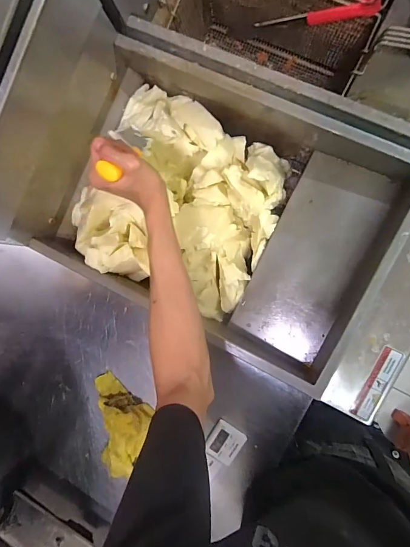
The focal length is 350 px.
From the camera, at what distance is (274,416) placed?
58.4 cm

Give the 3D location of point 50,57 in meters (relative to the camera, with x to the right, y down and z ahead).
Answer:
(-0.201, -0.280, 0.455)

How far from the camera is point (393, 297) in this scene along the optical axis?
528 millimetres

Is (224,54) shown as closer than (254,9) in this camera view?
Yes

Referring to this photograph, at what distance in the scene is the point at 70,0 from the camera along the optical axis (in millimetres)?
444

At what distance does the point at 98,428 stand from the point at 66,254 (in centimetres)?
31.9

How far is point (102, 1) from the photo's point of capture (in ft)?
1.74

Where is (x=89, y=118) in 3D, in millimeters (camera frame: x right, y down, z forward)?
(-208, -279, 631)

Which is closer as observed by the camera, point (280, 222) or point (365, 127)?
point (365, 127)

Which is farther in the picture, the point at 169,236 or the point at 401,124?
the point at 401,124

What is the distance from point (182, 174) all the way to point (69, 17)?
0.32 m

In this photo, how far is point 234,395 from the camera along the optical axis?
23.23 inches

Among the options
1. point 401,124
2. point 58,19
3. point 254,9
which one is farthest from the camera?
point 254,9

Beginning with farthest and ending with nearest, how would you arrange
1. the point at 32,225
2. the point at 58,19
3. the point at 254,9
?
the point at 254,9, the point at 32,225, the point at 58,19

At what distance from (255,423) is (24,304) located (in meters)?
0.50

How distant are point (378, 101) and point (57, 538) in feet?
3.02

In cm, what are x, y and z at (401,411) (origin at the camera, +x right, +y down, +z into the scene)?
(77.0, 53.9, 137.1)

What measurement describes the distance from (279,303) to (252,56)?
54.3 cm

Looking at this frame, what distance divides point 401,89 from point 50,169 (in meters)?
0.60

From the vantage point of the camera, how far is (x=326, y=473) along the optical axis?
530 millimetres

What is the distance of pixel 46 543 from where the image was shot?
0.56 metres

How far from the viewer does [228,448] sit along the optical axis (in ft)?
1.89

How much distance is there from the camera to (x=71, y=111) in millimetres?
555
